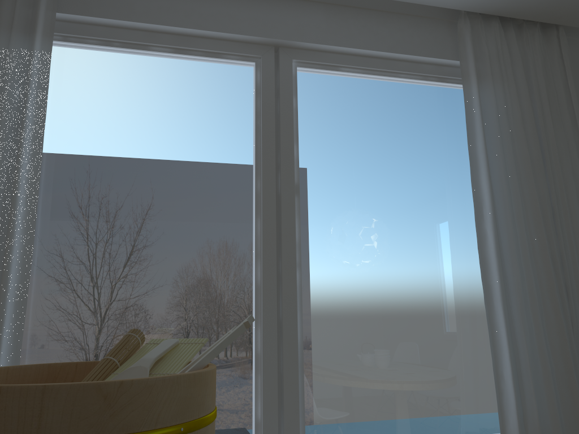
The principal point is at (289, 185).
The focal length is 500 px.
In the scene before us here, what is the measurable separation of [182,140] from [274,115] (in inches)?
17.5

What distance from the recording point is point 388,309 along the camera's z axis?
2.29 meters

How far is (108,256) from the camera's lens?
2.06 metres

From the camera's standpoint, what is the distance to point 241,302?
2.14 m

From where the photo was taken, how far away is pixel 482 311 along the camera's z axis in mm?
2402

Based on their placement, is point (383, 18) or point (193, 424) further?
point (383, 18)

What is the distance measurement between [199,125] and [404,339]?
135cm

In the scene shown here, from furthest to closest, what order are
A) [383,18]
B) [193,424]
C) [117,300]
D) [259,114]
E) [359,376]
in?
[383,18] > [259,114] > [359,376] > [117,300] > [193,424]

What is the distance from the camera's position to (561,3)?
2.57 m

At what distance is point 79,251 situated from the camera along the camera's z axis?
2035 millimetres

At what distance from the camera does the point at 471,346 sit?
2.34 meters

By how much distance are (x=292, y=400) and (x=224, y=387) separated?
0.28m

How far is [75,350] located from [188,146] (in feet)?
3.13

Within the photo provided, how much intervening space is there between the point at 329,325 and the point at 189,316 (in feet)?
1.99

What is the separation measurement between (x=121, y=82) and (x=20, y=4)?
0.49m

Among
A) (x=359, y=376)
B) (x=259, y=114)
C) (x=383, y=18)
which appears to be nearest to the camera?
(x=359, y=376)

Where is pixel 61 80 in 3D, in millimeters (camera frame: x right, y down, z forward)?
(-1000, -461, 2199)

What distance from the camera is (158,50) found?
233 centimetres

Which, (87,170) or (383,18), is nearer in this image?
(87,170)

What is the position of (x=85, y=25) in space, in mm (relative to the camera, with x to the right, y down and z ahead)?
(-922, -723, 2257)

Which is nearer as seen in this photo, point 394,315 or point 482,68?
point 394,315

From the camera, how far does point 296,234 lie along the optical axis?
7.41 feet

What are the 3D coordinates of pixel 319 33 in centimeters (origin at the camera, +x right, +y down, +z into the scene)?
(15, -75, 248)
